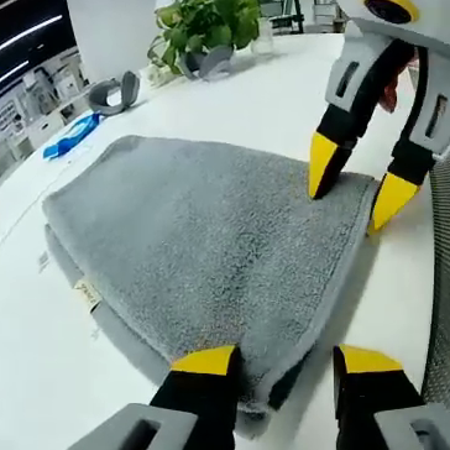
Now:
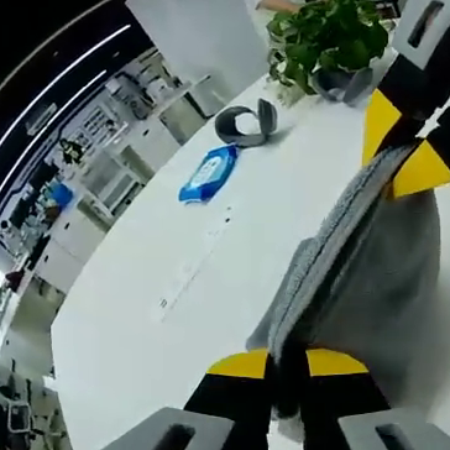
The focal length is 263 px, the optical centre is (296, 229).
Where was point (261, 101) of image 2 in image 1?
[127, 73]
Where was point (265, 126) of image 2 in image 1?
[125, 95]
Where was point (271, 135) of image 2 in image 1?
[131, 106]
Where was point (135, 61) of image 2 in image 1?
[55, 58]
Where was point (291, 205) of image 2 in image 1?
hidden
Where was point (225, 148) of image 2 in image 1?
[91, 115]
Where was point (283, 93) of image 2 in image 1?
[155, 73]
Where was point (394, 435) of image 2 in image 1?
on the gripper
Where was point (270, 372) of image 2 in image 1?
on the gripper
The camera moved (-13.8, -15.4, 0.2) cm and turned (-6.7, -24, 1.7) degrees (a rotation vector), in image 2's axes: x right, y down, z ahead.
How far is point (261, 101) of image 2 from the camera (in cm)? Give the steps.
In image 1: (127, 73)
Lens distortion: too large to triangulate
Depth ~ 56.3 cm
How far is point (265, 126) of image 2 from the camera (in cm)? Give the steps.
In image 1: (125, 95)
Lens distortion: too large to triangulate
Depth ~ 58.3 cm
